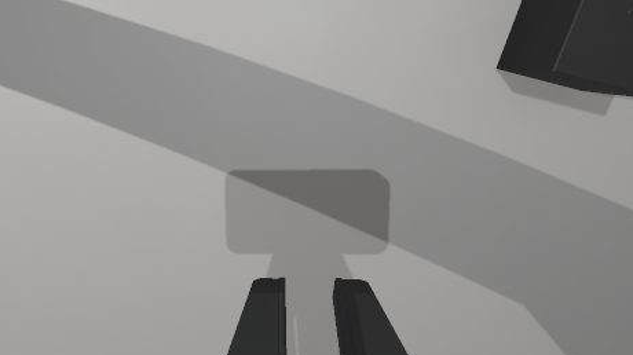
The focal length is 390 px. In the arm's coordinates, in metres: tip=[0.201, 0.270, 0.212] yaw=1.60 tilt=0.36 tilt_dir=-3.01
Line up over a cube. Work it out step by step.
Cube: at (606, 25)
Spot straight below the gripper: (300, 168)
Gap right in the image ≈ 0.125 m
Gap up in the image ≈ 0.079 m
Image right, in the arm's axes = (cos(yaw), sin(yaw)) = (cos(1.60), sin(1.60)) = (-0.029, 1.000)
Image up, in the arm's axes = (-sin(yaw), cos(yaw)) = (-1.000, -0.029)
Move = gap right × image right + gap up × image up = 0.125 × (-0.029, 1.000) + 0.079 × (-1.000, -0.029) = (-0.083, 0.123) m
New position = tip + move = (0.201, 0.270) + (-0.083, 0.123) = (0.118, 0.393) m
Distance to move = √((-0.083)² + 0.123²) = 0.148 m
Lined up to begin with (within 0.02 m)? 0.148 ≥ 0.02, so no
